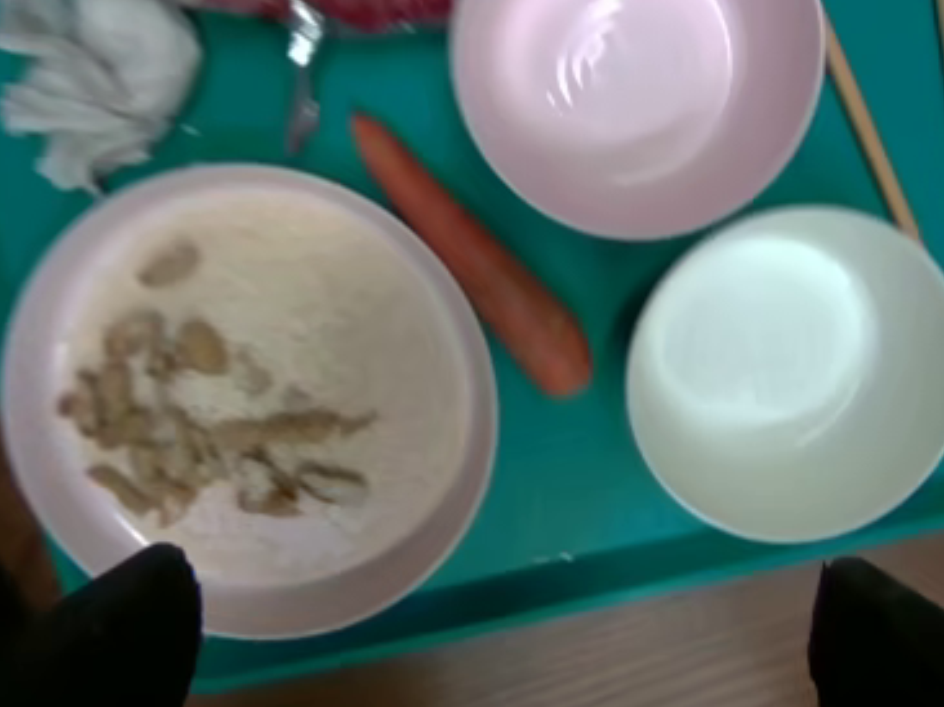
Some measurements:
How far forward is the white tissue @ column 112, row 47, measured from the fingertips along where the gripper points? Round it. 22 cm
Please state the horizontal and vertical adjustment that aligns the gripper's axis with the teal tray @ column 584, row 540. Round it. 3 cm right and 17 cm down
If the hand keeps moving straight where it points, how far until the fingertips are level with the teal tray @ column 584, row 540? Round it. 20 cm
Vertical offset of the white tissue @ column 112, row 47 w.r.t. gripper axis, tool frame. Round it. 2 cm up
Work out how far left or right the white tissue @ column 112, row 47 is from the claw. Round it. 13 cm left
